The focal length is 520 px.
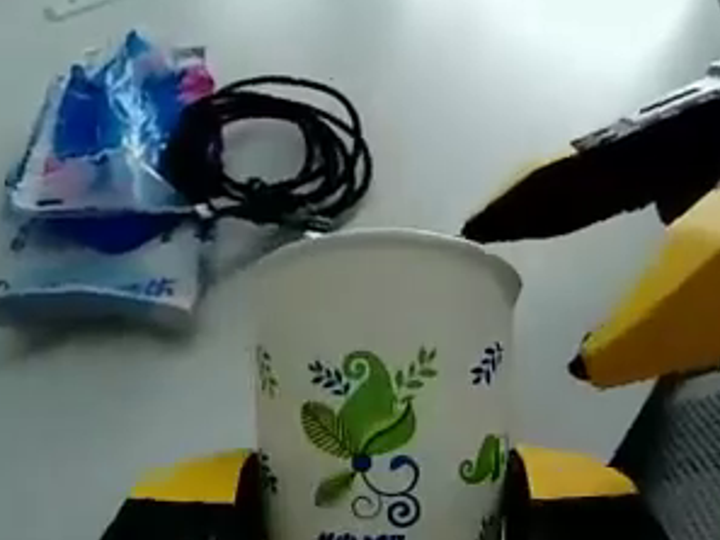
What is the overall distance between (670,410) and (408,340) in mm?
174

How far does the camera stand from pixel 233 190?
0.23 m

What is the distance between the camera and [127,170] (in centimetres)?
20.8

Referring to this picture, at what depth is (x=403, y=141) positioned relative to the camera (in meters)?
0.30

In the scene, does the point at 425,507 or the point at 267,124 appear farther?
the point at 267,124

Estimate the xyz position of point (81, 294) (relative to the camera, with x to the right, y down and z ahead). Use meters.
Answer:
(-0.114, 0.012, 0.187)

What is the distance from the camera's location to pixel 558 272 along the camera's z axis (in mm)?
245

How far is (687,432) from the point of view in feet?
0.61

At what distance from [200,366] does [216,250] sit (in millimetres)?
62

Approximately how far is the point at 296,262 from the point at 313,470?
42 mm

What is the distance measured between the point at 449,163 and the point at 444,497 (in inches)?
9.17

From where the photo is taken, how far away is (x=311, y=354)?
0.10 meters

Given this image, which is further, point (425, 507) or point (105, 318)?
point (105, 318)

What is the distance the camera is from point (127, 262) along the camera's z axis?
0.22 m

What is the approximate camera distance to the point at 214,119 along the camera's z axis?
0.889 ft

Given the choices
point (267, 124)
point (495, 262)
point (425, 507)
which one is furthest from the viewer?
point (267, 124)

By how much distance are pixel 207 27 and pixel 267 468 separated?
0.39m

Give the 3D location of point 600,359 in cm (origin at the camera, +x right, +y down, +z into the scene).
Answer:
(4.0, 1.6, 7.9)

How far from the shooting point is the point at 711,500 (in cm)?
15.4

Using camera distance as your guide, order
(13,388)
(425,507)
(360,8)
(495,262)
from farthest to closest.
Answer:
(360,8), (13,388), (495,262), (425,507)

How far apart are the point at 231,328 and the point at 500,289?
13.6 cm

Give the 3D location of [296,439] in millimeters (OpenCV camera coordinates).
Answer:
(-12, 33, 96)

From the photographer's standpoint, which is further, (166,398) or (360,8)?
(360,8)
